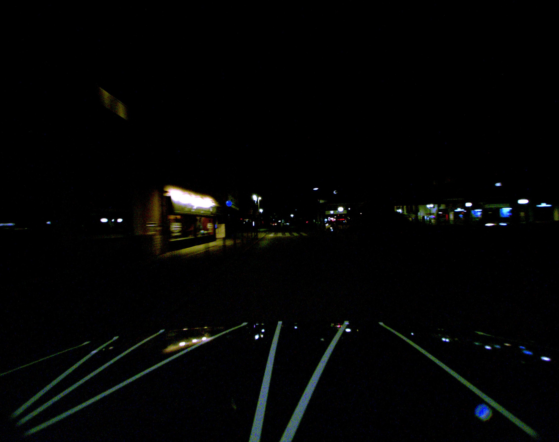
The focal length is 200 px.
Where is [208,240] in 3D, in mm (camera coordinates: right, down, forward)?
(-5677, 1384, 15419)

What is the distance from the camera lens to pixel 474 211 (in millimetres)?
38410

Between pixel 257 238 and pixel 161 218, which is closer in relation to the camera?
pixel 161 218

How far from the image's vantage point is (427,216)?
51610 millimetres

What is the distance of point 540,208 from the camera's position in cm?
3398

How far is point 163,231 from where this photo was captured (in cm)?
1000

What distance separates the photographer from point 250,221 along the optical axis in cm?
5897

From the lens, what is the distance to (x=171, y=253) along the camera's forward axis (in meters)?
10.7

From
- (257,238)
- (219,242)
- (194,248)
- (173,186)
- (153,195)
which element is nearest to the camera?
(153,195)

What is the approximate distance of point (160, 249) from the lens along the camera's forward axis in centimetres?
981

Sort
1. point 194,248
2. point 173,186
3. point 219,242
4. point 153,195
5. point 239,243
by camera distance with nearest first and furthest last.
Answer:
point 153,195 < point 173,186 < point 194,248 < point 239,243 < point 219,242

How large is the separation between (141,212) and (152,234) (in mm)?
1199

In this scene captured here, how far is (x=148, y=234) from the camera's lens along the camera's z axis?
9073 millimetres

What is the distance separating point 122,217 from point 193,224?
488cm

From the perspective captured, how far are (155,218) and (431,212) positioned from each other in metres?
53.3

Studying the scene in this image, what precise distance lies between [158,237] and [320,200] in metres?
17.4

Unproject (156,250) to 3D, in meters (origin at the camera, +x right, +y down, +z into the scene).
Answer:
(-6.03, 1.34, 9.55)

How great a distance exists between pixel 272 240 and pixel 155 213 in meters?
9.54

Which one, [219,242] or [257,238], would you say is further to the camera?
[257,238]

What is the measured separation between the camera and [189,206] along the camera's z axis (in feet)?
40.1

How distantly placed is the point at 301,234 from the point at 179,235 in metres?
15.2

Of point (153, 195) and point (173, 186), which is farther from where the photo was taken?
point (173, 186)

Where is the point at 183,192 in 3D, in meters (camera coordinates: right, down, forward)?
(-5.99, -1.92, 12.14)
